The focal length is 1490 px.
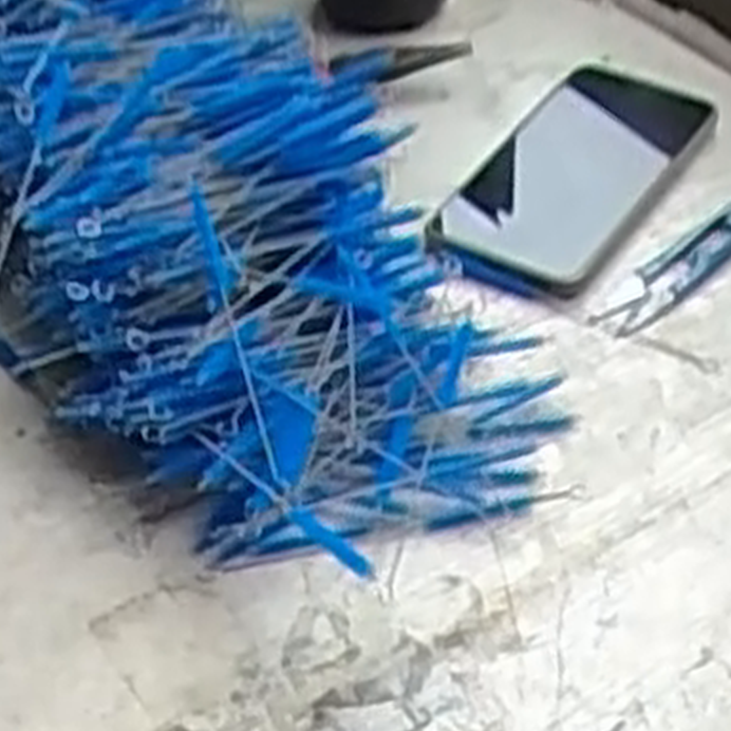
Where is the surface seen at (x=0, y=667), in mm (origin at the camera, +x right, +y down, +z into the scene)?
(-126, 104, 505)

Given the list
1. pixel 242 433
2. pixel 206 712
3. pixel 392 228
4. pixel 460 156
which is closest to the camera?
pixel 206 712

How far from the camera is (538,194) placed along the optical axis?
1250 millimetres

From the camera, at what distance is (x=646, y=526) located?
21.74 inches

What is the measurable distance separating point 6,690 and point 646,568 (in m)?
0.232

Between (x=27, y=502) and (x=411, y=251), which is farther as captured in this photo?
(x=411, y=251)

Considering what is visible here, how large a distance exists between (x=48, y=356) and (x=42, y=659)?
13.0 cm

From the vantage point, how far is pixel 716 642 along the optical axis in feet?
1.676

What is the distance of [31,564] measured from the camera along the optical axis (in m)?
0.536

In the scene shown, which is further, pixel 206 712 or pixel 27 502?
pixel 27 502

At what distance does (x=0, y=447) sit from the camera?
0.589m

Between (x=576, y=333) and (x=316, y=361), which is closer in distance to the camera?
(x=316, y=361)

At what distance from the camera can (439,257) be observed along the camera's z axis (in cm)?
63.5

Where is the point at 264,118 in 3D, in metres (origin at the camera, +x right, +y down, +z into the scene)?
(-0.041, -0.100, 0.633)

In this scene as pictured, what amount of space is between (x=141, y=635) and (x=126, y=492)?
65 millimetres

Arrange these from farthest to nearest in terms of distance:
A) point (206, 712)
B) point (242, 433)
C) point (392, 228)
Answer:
point (392, 228) > point (242, 433) > point (206, 712)

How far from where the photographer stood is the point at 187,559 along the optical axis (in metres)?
0.541

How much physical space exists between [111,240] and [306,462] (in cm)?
11.9

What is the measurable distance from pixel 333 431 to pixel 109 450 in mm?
88

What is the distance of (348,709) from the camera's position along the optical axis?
49.0 cm

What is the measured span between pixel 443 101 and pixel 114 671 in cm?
38.6

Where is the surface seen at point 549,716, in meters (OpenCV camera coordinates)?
(0.062, 0.117, 0.488)

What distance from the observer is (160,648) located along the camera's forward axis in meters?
0.507
